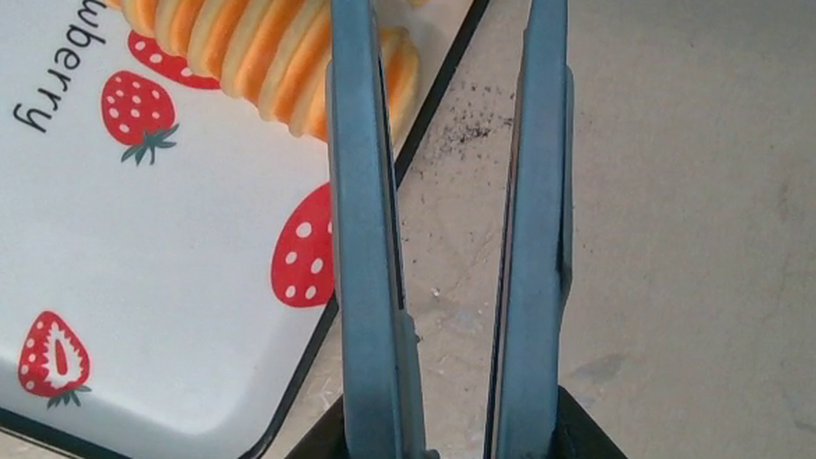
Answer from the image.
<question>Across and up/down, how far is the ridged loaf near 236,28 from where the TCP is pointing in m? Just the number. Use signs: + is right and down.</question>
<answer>[-0.090, -0.042]</answer>
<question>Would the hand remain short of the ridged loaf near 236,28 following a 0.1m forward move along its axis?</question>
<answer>yes</answer>
